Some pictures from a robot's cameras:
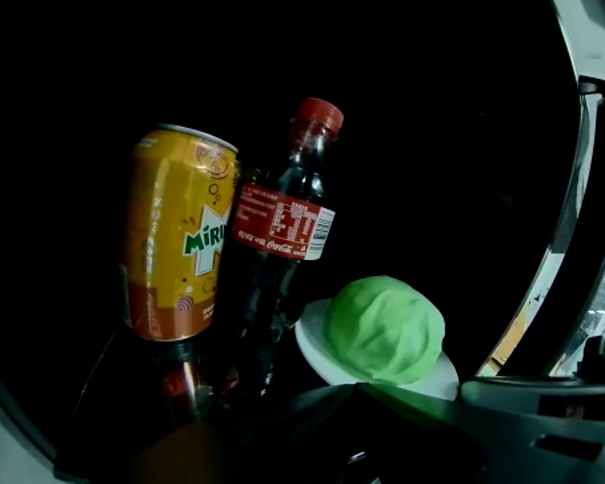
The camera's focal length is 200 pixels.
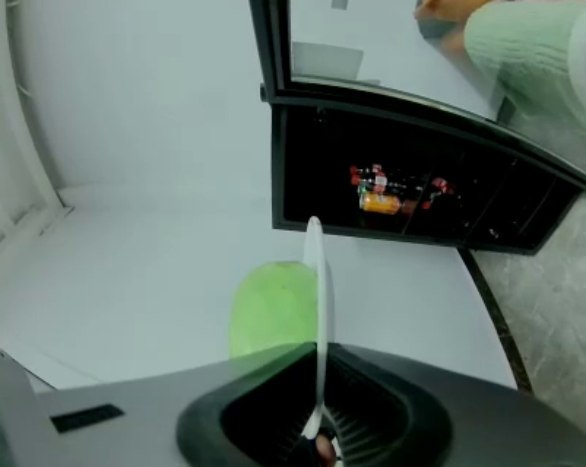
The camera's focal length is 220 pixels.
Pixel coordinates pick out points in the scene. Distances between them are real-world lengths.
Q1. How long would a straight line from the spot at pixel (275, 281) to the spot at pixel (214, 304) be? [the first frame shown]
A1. ~0.031 metres

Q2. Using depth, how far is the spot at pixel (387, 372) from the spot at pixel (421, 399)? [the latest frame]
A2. ~0.018 metres

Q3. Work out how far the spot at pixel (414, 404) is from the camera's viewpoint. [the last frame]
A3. ~0.046 metres

